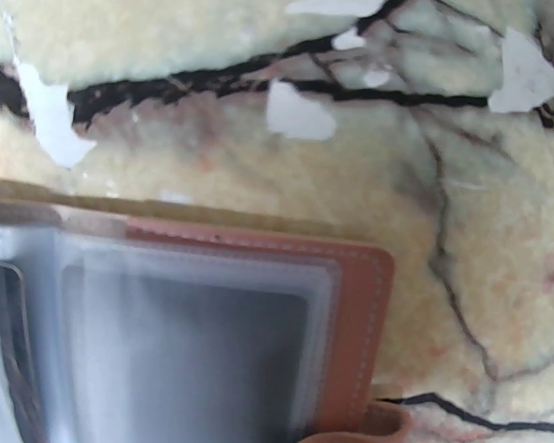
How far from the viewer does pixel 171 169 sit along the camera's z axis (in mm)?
94

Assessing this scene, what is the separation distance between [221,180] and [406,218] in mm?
41

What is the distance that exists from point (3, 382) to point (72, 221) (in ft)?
0.181

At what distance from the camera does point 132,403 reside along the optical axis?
0.332 feet

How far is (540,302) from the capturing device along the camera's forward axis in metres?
0.099

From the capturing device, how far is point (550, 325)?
10.0cm

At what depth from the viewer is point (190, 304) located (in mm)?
96

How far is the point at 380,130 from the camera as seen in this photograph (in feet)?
0.300

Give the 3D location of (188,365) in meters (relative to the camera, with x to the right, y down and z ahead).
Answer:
(-0.021, 0.033, 0.098)

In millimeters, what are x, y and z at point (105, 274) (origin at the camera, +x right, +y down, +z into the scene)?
(-39, 12, 96)

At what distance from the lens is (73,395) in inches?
4.01

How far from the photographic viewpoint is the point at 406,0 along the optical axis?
3.37 inches

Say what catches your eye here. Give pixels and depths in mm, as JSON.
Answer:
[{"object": "black card", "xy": [30, 385], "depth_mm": 101}]

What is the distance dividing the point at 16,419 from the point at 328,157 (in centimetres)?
11.5

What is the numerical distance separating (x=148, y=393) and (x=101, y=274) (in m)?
0.032
